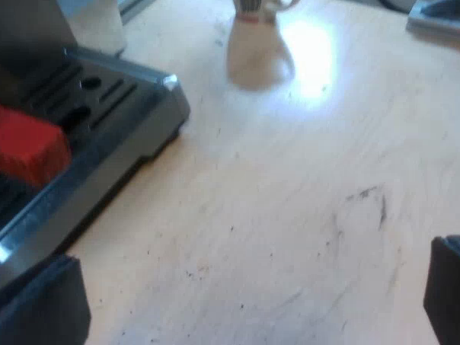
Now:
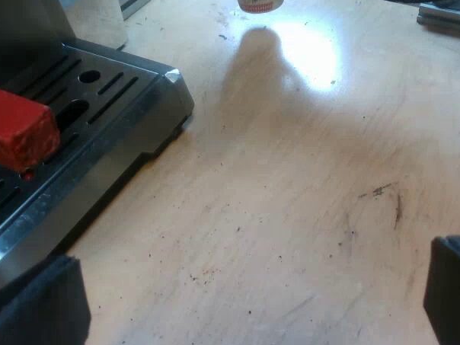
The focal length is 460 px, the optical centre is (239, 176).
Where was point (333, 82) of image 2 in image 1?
[324, 89]
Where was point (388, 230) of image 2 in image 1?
[372, 230]
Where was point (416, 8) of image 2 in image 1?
[406, 16]
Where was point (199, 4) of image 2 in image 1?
[196, 11]
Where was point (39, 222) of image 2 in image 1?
[44, 221]
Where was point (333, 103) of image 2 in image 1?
[324, 109]
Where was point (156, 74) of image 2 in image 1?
[155, 83]
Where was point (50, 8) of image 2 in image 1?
[53, 16]
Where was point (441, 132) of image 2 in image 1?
[425, 137]
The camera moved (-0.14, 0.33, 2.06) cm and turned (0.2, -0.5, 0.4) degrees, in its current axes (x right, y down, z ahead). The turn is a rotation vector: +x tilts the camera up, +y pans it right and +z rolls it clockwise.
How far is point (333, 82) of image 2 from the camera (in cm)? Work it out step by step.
Match in image 1: (324, 89)
Lens distortion: small
Without the rotation = (324, 89) rotated by (-0.2, 0.5, -0.4) degrees = (327, 90)
Parallax in y = 90 - 82 = 8 px, too small to triangulate
Estimated depth ≈ 46.9 cm
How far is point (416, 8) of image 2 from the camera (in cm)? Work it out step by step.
Match in image 1: (406, 16)
Lens distortion: small
Without the rotation = (406, 16) rotated by (-0.2, 0.5, -0.4) degrees = (409, 16)
Parallax in y = 16 - 8 = 8 px, too small to triangulate
Estimated depth ≈ 55.7 cm
